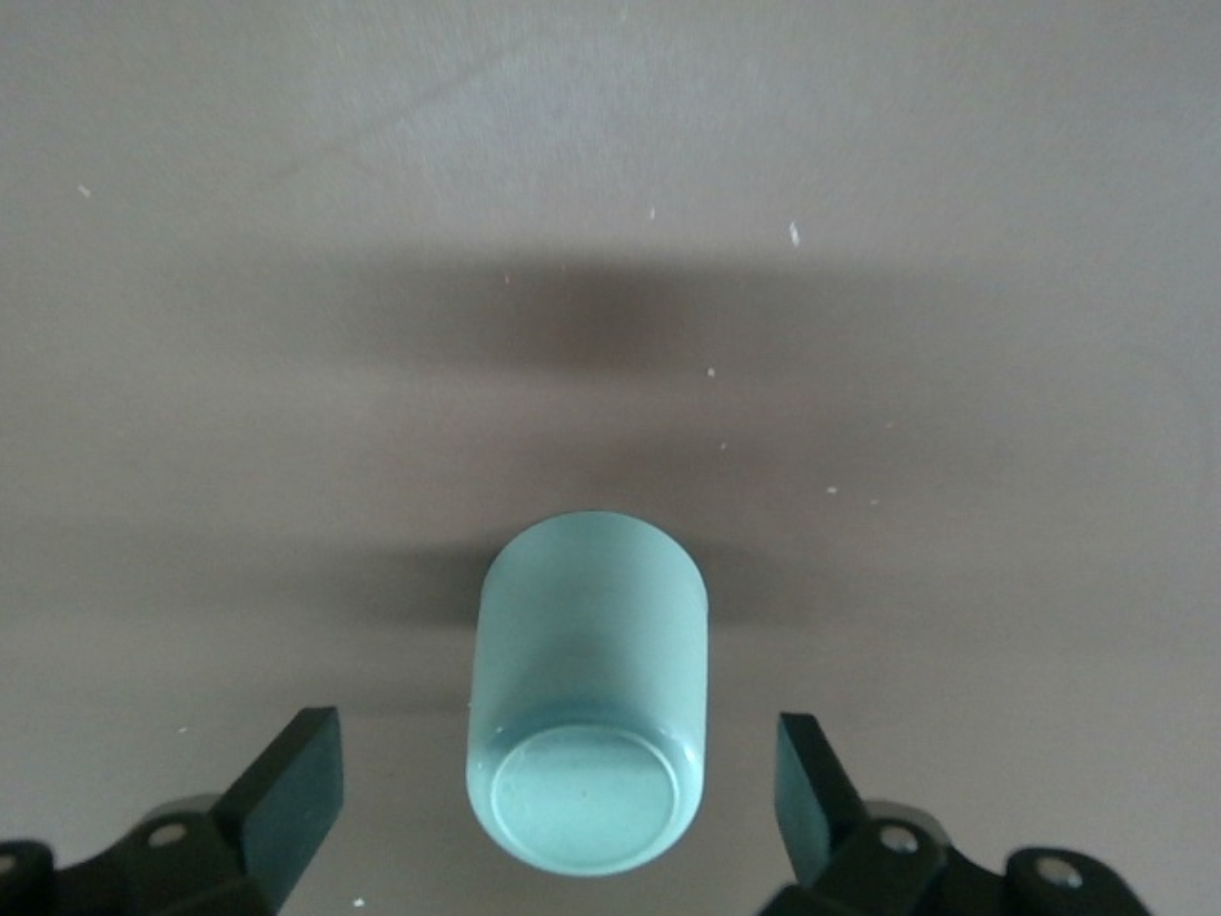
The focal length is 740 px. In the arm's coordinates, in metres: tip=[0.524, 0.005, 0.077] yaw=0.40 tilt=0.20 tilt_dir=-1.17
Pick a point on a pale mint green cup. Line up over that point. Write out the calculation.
Pale mint green cup: pixel (592, 644)
Going straight down, the gripper lands at: (566, 729)
Offset right in the picture ≈ 0.006 m
Offset up in the picture ≈ 0.007 m
Picture right, in the arm's axes = (cos(yaw), sin(yaw)) = (cos(0.40), sin(0.40)) = (0.921, 0.389)
Picture up, in the arm's axes = (-sin(yaw), cos(yaw)) = (-0.389, 0.921)
Move = offset right * picture right + offset up * picture up = 0.006 * (0.921, 0.389) + 0.007 * (-0.389, 0.921) = (0.003, 0.009) m
Target = tip + move = (0.524, 0.005) + (0.003, 0.009) = (0.527, 0.014) m
Length of the move = sqrt(0.003^2 + 0.009^2) = 0.009 m
Already lined up (within 0.02 m)? 0.009 < 0.02, so yes
